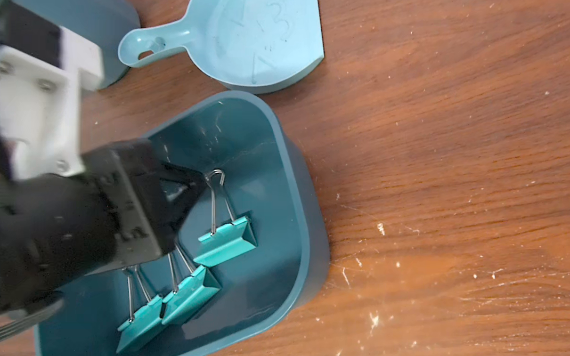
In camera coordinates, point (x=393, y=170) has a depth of 10.0 in.
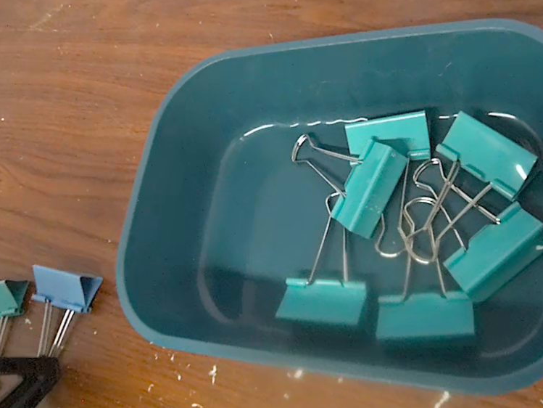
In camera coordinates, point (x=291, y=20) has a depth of 15.3 in.
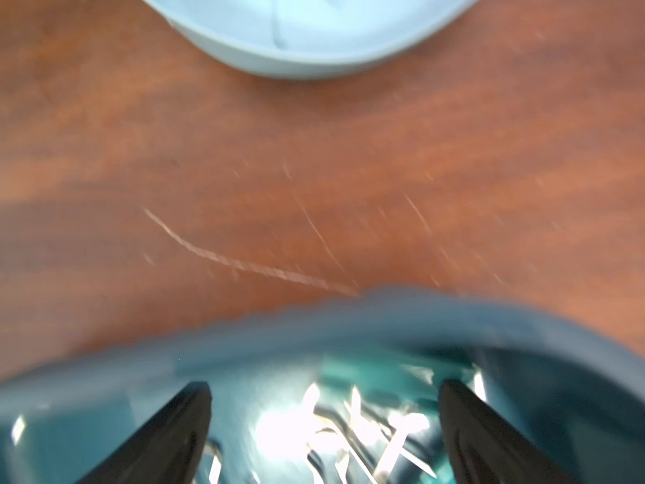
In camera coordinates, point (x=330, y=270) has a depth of 4.6 in.
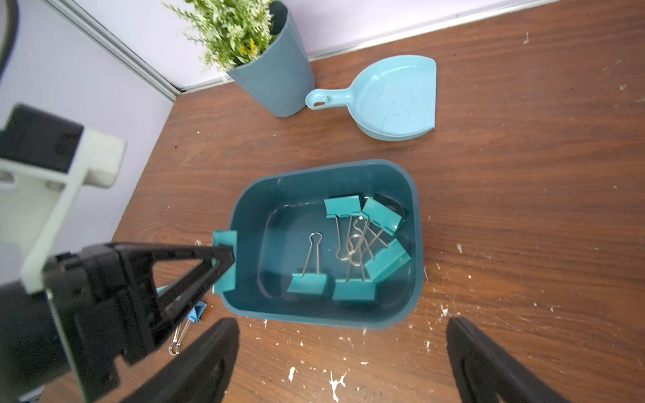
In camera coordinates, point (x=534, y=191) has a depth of 10.0 in.
